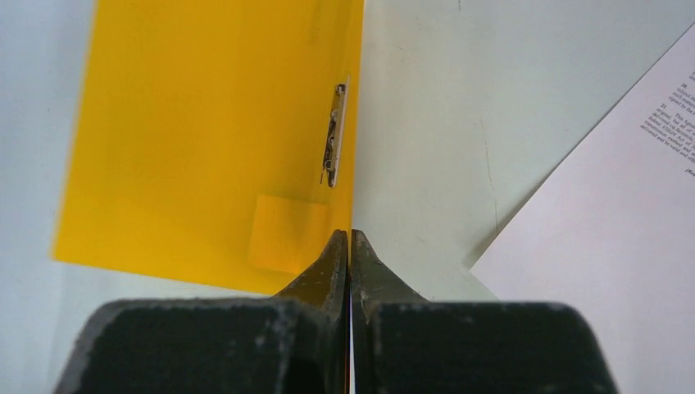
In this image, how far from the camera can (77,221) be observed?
40.1cm

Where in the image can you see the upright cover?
[340, 209]

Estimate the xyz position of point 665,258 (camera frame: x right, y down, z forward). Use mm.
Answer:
(254, 50, 275)

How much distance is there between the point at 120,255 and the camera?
1.271 feet

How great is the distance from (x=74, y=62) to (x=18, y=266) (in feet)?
0.86

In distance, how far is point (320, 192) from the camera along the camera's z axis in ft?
1.13

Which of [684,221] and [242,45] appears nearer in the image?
[684,221]

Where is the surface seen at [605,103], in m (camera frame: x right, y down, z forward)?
(0.219, -0.080, 0.295)

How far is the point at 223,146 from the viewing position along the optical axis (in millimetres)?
365

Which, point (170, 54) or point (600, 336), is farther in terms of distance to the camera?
point (170, 54)

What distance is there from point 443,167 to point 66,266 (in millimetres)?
444

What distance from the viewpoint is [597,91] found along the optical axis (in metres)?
0.30

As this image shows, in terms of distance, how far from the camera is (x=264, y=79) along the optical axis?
0.36 meters

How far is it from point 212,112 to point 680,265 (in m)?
0.45

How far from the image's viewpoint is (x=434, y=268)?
31.4cm

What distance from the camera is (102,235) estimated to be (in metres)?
0.39

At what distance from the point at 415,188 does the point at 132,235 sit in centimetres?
31.4

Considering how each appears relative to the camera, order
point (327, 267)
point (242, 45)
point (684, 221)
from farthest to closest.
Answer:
1. point (242, 45)
2. point (684, 221)
3. point (327, 267)
